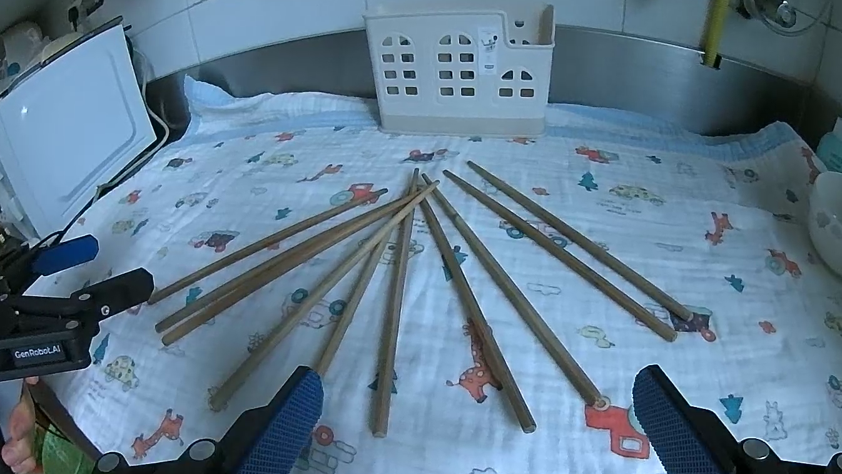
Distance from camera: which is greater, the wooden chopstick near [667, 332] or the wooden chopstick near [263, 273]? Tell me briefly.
The wooden chopstick near [263, 273], it's more distant.
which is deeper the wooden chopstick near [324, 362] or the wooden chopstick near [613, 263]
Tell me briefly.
The more distant is the wooden chopstick near [613, 263].
